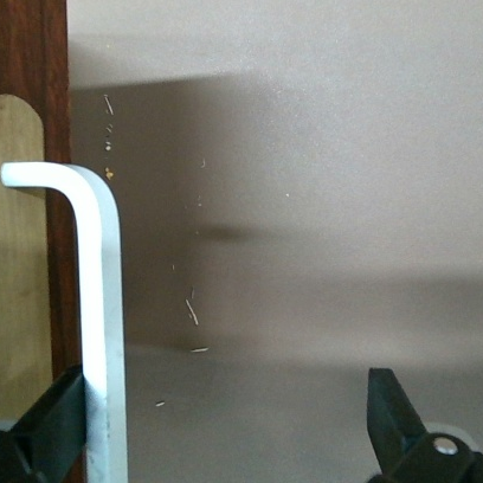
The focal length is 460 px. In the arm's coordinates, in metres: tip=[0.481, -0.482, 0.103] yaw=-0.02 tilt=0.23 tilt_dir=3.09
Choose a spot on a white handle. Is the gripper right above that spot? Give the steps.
White handle: at (89, 195)
Going straight down, the gripper lands at: (289, 292)
Gap right in the image ≈ -0.032 m
Gap up in the image ≈ 0.067 m
Image right, in the arm's axes = (cos(yaw), sin(yaw)) = (cos(-0.02), sin(-0.02)) = (1.000, -0.020)
Image up, in the arm's axes = (-sin(yaw), cos(yaw)) = (0.020, 1.000)
Move = gap right × image right + gap up × image up = -0.032 × (1.000, -0.020) + 0.067 × (0.020, 1.000) = (-0.031, 0.068) m
New position = tip + move = (0.481, -0.482) + (-0.031, 0.068) = (0.450, -0.414) m
Distance to move = √((-0.031)² + 0.068²) = 0.075 m
Lined up (within 0.02 m)? 0.075 ≥ 0.02, so no
